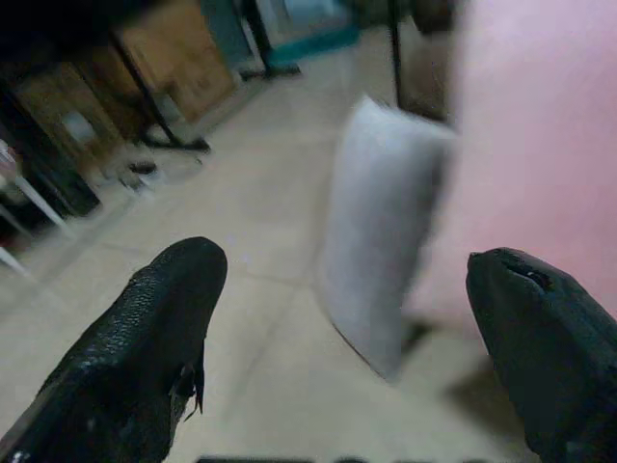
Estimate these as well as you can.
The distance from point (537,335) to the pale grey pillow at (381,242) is 491 mm.
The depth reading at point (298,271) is 878 mm.
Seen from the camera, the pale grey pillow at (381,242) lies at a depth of 563 mm.
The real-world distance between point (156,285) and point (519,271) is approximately 71 mm.
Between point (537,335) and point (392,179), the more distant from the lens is point (392,179).
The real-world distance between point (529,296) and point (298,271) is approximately 809 mm.
